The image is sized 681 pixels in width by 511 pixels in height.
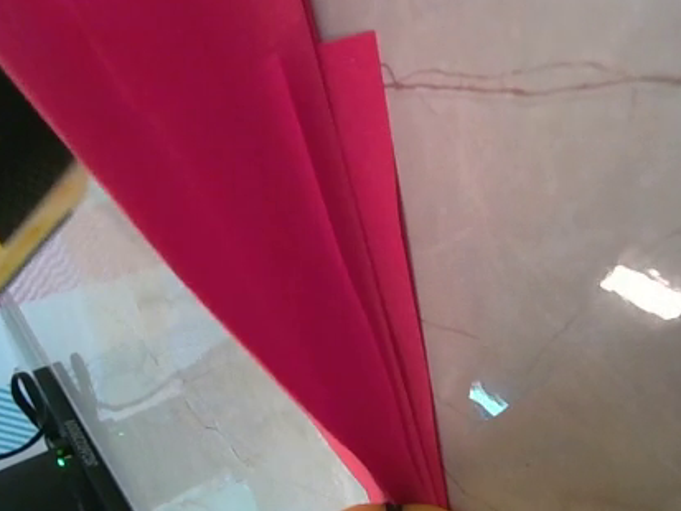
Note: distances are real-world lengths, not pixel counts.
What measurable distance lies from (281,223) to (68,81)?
0.095 ft

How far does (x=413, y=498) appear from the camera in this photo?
0.087 m

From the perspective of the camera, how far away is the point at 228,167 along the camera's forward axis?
0.271 ft

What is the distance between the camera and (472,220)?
68 mm

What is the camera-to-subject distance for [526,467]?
71 millimetres

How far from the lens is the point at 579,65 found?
0.052 m

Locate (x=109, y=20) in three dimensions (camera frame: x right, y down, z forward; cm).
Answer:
(-2.6, -2.7, 7.8)

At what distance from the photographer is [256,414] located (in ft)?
0.458

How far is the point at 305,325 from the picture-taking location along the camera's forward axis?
0.085 metres

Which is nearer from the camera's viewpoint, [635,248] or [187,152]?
[635,248]

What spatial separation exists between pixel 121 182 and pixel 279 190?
0.019 metres

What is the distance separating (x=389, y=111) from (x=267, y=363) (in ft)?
0.119

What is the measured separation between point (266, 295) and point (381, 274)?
1.5cm

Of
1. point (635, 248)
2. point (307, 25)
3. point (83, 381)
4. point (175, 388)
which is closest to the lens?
point (635, 248)

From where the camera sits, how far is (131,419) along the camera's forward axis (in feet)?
0.861

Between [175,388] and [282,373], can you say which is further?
[175,388]

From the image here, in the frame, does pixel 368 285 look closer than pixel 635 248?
No

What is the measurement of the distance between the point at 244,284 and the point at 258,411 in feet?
0.202

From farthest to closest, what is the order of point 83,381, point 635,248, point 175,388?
point 83,381 > point 175,388 > point 635,248

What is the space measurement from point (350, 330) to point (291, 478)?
0.063 m

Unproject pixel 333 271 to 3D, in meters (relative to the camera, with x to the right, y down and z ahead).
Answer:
(-0.001, 0.002, 0.083)

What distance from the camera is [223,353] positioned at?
14.5cm

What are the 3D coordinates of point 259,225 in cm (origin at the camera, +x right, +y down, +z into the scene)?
(-1.0, -0.4, 8.4)
